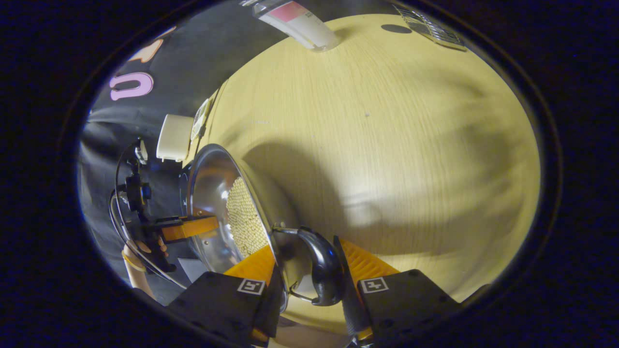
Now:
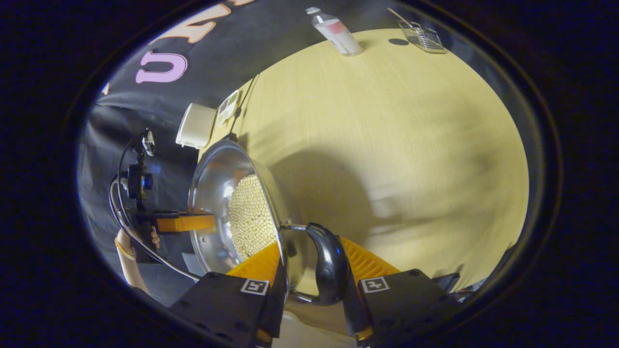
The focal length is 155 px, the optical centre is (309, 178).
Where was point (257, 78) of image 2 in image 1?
[225, 85]
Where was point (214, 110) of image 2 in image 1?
[191, 119]
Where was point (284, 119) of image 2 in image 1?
[237, 149]
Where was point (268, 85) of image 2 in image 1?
[231, 95]
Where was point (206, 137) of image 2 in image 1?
[185, 148]
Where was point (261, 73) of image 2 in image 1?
[230, 77]
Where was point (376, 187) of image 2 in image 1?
hidden
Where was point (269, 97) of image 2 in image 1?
[229, 112]
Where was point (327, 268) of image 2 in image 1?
on the gripper
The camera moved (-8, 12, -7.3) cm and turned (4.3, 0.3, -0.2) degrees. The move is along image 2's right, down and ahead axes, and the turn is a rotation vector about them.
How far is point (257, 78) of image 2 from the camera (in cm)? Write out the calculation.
Same point in image 1: (225, 85)
Lens distortion: too large to triangulate
Depth by eye ≈ 48.6 cm
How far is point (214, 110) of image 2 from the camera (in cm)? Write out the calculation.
Same point in image 1: (191, 119)
Lens distortion: too large to triangulate
Depth by eye ≈ 67.1 cm
